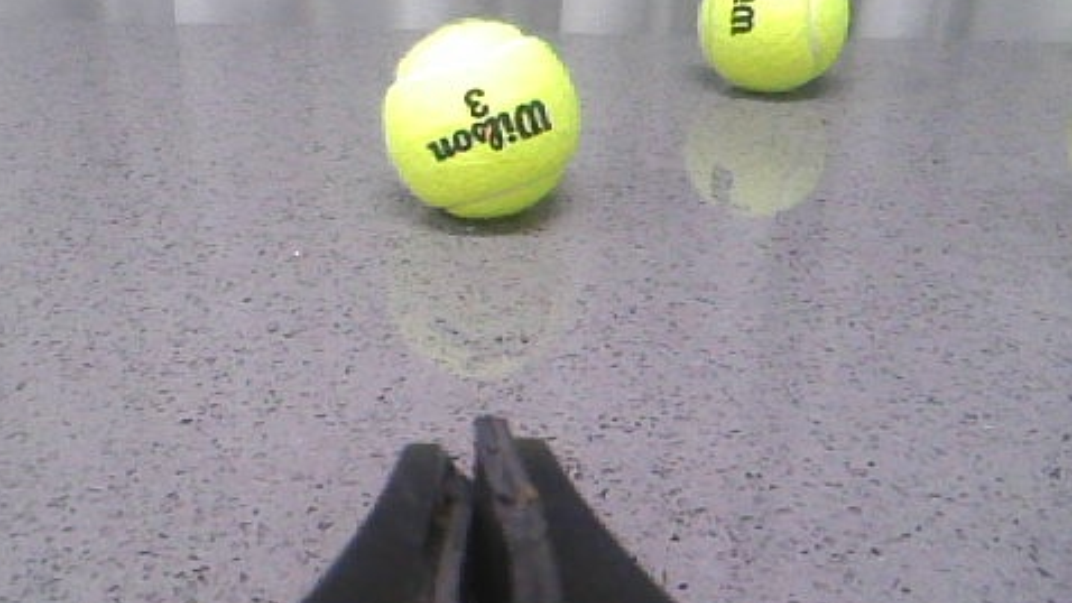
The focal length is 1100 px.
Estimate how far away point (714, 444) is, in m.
0.266
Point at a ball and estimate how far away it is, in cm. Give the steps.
Location: (478, 110)
Opposite edges: (437, 206), (523, 34)
Size in pixels = sqrt((523 - 437)^2 + (206 - 34)^2) = 192 px
True size ≈ 6.5 cm
Depth = focal length * true size / size in pixels = 1100 * 6.5 / 192 = 37.2 cm
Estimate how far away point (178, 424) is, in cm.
27.2
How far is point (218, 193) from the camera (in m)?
0.413
